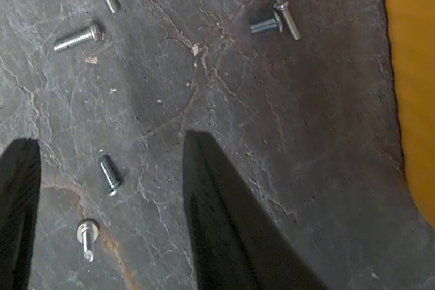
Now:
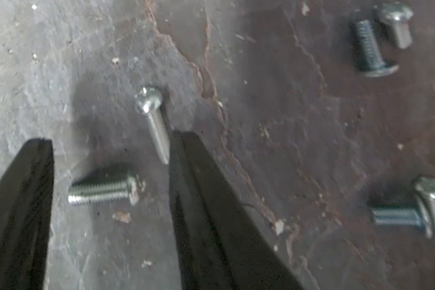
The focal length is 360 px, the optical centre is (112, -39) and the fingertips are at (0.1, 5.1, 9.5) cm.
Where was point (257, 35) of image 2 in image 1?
out of view
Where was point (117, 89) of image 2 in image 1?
out of view
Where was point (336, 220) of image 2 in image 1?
[230, 39]
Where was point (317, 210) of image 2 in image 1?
[217, 34]
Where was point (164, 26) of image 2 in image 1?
out of view
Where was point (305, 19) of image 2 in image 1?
out of view
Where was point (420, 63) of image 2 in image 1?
out of view
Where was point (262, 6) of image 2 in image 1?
out of view
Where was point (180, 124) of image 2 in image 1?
out of view
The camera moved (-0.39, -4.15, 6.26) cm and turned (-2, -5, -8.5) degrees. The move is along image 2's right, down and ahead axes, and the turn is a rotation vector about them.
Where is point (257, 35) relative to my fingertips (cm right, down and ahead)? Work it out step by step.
In image 1: out of view, so can't triangulate
Depth by eye ≈ 11.6 cm
Right of the camera ≈ 4.7 cm
Down from the camera ≈ 2.2 cm
From the fingertips = (right, down, depth) - fingertips = (4.7, 2.2, 11.6) - (0.1, 5.1, 9.5) = (4.6, -2.9, 2.1) cm
Is that point where the fingertips would close? no
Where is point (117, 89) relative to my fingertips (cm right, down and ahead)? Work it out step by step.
In image 1: out of view, so can't triangulate
Depth by eye ≈ 11.7 cm
Right of the camera ≈ 0.2 cm
Down from the camera ≈ 3.9 cm
From the fingertips = (right, down, depth) - fingertips = (0.2, 3.9, 11.7) - (0.1, 5.1, 9.5) = (0.1, -1.2, 2.2) cm
Is that point where the fingertips would close? no
